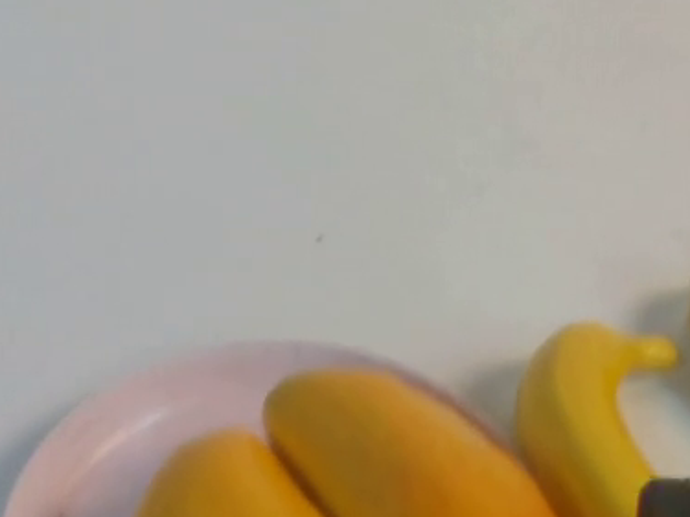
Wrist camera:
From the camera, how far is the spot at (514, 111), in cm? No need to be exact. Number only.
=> 61
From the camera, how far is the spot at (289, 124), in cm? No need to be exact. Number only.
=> 58
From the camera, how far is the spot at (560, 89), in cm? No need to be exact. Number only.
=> 63
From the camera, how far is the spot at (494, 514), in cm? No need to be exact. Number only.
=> 31
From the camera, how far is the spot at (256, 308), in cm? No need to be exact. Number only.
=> 46
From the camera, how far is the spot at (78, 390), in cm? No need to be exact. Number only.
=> 42
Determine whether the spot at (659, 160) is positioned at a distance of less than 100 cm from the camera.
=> Yes
